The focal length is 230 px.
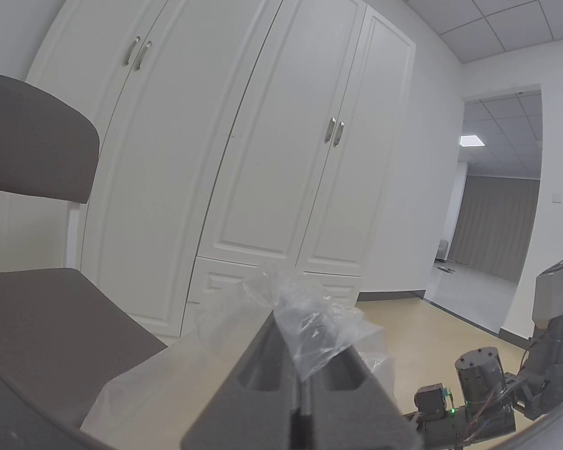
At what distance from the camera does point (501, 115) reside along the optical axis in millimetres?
2437

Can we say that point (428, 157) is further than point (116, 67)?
Yes

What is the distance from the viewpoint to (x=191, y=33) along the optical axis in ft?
1.942

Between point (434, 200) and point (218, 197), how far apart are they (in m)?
2.194

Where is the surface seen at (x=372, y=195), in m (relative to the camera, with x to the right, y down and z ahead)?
(0.429, -0.133, 1.026)

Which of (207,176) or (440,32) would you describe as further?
(440,32)

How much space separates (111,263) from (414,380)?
1.439 meters

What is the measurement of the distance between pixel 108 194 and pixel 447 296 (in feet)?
11.171

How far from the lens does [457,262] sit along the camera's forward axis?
5344mm

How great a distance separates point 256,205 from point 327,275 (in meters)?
0.460

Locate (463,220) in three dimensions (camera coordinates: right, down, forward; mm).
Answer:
(5016, 44, 5239)

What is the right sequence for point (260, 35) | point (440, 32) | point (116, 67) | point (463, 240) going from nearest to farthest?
point (116, 67) → point (260, 35) → point (440, 32) → point (463, 240)

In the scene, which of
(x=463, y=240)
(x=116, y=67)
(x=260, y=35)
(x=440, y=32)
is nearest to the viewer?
(x=116, y=67)

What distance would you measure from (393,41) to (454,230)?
6106 mm

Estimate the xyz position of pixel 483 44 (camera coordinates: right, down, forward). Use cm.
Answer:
(222.0, -188.4, 142.2)

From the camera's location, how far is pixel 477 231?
4.900 metres

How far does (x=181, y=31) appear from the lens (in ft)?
1.896

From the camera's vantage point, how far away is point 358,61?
83.4 cm

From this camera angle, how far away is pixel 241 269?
86.8 cm

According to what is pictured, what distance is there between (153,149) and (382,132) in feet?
3.209

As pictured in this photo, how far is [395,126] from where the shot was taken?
3.249 ft

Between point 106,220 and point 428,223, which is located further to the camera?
point 428,223

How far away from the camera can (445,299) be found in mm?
2355
